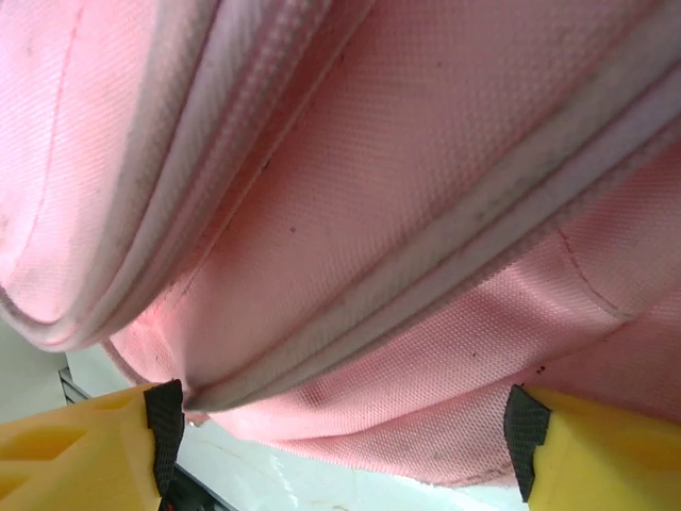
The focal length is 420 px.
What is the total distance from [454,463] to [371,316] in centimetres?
5.4

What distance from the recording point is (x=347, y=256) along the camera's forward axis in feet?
0.25

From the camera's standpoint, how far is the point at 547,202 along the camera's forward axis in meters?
0.06

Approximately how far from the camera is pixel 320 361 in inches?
3.23

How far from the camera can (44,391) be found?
622 millimetres

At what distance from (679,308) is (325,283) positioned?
68 millimetres

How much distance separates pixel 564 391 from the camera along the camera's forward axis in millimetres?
89

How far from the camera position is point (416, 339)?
9.1cm

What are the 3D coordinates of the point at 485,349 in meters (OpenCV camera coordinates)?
(0.031, 0.020, 0.089)

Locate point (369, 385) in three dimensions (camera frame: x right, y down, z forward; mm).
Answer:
(7, 31, 99)

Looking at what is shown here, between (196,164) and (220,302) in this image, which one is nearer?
(196,164)

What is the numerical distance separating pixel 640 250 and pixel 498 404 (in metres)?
0.04

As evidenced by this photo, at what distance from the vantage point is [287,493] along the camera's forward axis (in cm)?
27.3

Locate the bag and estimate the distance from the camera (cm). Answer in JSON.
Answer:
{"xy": [372, 213], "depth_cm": 7.3}

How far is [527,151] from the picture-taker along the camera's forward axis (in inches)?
2.39

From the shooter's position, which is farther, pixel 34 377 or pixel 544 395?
pixel 34 377

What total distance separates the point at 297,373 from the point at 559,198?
2.27 inches

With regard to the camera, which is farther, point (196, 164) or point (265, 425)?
point (265, 425)
